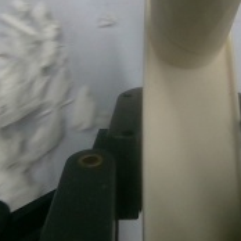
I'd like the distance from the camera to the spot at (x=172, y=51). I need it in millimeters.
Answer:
90 millimeters
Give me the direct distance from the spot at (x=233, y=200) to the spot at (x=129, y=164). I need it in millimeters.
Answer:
28 millimeters
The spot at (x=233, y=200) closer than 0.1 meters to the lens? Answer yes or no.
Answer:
yes
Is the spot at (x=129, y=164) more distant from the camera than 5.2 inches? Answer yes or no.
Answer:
no
